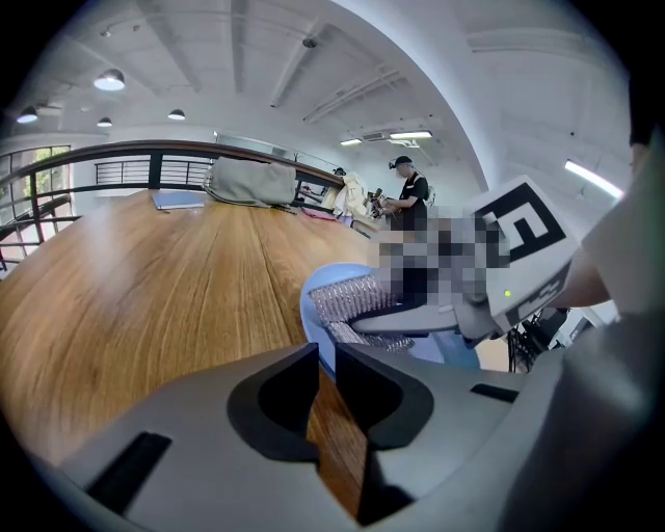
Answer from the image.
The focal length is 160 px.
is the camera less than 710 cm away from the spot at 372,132 Yes
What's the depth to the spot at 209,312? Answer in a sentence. The camera is separated from the spot at 209,312 by 13.3 cm.
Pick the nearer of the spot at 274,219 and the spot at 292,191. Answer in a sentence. From the camera's viewpoint, the closer of the spot at 274,219 and the spot at 292,191 is the spot at 274,219.
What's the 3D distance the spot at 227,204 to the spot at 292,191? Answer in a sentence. A straight line from the spot at 227,204 to the spot at 292,191 would be 28.3 cm long.
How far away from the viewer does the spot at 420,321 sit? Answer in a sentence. From where the picture was taken, the spot at 420,321 is about 11.4 cm away.
